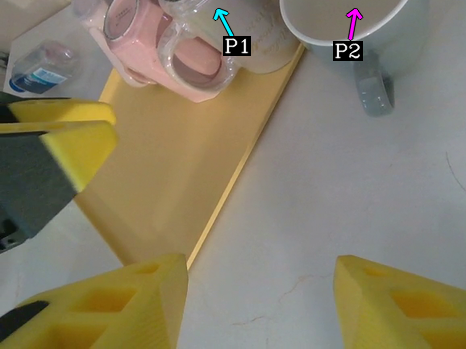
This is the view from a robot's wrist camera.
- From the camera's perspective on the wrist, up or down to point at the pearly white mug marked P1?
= up
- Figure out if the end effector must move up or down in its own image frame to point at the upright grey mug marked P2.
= up
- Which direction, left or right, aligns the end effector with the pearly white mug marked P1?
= left
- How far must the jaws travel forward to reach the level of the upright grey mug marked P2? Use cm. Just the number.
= 13.1
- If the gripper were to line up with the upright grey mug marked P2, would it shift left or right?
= right
